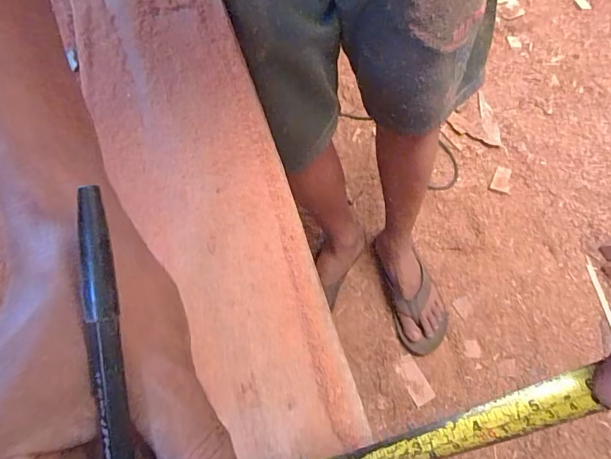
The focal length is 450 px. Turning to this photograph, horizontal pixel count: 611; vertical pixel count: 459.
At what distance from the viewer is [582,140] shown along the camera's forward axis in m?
1.188

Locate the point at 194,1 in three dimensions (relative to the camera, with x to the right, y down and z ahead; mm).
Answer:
(-94, -196, 379)

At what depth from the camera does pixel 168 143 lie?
321 millimetres

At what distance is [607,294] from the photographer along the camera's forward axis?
980 millimetres

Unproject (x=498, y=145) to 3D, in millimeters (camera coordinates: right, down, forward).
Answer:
(515, -224, 1144)

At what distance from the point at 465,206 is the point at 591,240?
30.6 cm

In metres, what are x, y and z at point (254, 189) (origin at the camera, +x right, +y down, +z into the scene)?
(-0.033, -0.027, 0.302)

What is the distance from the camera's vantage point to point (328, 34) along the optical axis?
1.645ft

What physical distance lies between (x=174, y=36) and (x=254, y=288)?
228 mm

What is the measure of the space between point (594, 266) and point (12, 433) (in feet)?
3.775

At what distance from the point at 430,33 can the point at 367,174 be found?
25.93 inches

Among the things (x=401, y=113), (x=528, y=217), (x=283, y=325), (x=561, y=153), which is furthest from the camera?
(x=561, y=153)

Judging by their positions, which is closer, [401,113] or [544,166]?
[401,113]

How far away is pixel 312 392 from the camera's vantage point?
249mm

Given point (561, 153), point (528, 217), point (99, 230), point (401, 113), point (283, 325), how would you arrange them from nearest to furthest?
point (99, 230)
point (283, 325)
point (401, 113)
point (528, 217)
point (561, 153)

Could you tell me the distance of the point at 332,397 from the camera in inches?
9.68

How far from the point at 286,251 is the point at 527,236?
915mm

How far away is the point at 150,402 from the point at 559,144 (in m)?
1.293

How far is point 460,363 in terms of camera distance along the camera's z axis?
941mm

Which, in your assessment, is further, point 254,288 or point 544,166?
point 544,166

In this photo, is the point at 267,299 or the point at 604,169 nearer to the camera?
the point at 267,299

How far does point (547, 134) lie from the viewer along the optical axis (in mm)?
1182

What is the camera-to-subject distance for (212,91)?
0.339 m
